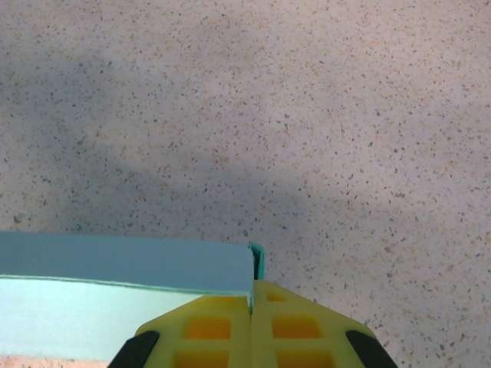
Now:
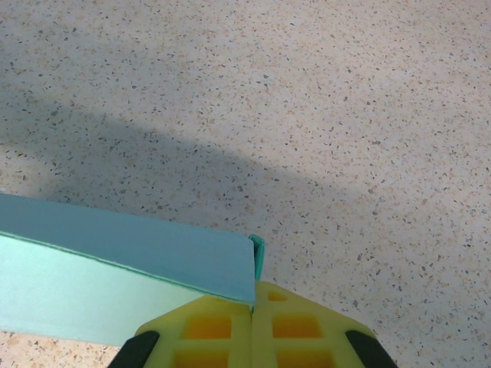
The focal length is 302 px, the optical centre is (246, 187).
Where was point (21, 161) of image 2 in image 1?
[44, 186]
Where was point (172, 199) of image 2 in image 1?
[175, 237]
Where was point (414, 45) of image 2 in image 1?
[456, 88]
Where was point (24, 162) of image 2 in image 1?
[47, 187]
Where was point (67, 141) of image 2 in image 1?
[87, 170]
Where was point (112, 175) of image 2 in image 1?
[122, 208]
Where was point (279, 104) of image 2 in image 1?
[297, 146]
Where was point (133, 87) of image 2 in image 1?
[155, 121]
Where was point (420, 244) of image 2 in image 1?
[440, 317]
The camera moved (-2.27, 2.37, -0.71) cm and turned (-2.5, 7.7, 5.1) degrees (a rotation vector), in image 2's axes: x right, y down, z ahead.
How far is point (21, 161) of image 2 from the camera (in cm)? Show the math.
Match in image 1: (44, 186)
Lens distortion: small
With the camera's turn undone = (44, 186) rotated by (2.5, -7.7, -5.1) degrees = (-21, 194)
Disparity in x = -21 - 21 = -42 px
Pixels from centre = -21 - 246 = -267 px
Depth = (focal length * move right - pixels from centre * move ahead) / disparity = (302 * (-2.27) - (-267) * (-0.71)) / (-42) = (-685.54 - 189.57) / (-42) = -875.11 / (-42) = 20.8 cm
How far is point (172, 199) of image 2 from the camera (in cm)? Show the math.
Match in image 1: (175, 237)
Lens distortion: small
With the camera's turn undone = (175, 237) rotated by (2.5, -7.7, -5.1) degrees = (136, 233)
Disparity in x = 136 - 172 = -36 px
Pixels from centre = 136 - 246 = -110 px
Depth = (focal length * move right - pixels from centre * move ahead) / disparity = (302 * (-2.27) - (-110) * (-0.71)) / (-36) = (-685.54 - 78.1) / (-36) = -763.64 / (-36) = 21.2 cm
